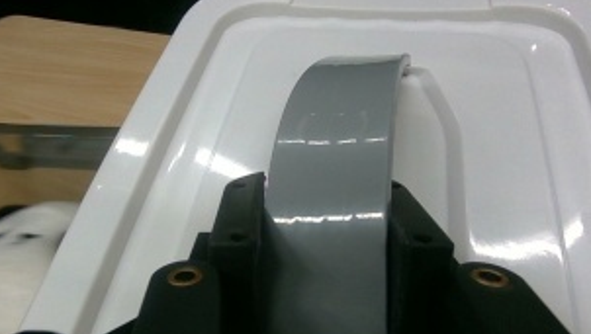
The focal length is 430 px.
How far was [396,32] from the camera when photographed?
0.707 ft

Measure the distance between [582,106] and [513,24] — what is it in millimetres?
57

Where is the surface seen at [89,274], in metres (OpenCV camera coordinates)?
(-0.062, 0.032, 0.121)

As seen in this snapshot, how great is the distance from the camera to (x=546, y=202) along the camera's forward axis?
14.9cm

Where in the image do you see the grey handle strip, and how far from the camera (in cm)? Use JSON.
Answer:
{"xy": [329, 200], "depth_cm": 9.3}

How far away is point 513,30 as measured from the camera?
8.39 inches

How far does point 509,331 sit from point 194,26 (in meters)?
0.20

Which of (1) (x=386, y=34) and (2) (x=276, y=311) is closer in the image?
(2) (x=276, y=311)

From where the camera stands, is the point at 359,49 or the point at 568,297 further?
the point at 359,49

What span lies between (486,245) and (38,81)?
53.0cm

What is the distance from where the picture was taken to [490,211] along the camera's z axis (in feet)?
0.48

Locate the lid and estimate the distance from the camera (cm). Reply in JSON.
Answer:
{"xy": [543, 153], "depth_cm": 16.9}

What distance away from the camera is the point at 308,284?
0.283 ft

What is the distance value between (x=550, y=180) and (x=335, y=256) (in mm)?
110

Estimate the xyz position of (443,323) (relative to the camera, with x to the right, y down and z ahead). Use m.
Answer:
(0.026, 0.027, 0.074)

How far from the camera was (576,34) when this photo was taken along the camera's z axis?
0.20 metres

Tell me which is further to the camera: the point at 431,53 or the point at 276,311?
the point at 431,53

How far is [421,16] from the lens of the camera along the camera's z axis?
21.9 centimetres

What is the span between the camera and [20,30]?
589 millimetres
